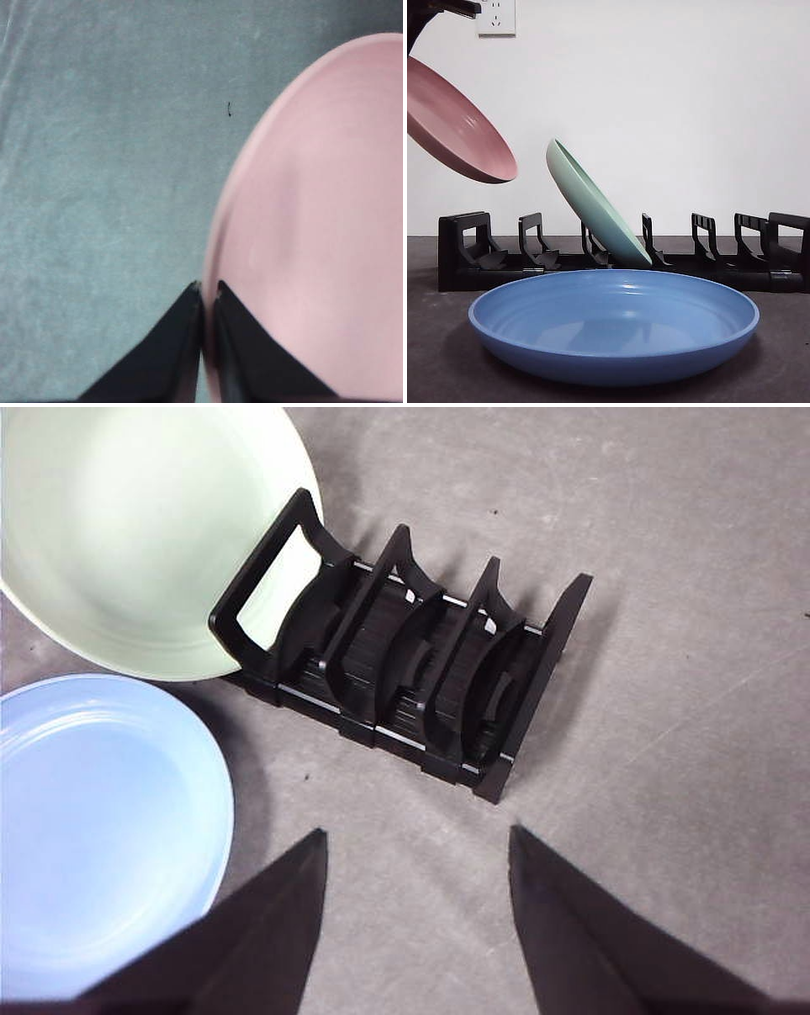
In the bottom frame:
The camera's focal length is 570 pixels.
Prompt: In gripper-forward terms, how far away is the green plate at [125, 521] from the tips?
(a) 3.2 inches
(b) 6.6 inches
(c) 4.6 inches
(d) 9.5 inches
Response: d

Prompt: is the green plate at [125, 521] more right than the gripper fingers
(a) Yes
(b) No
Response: b

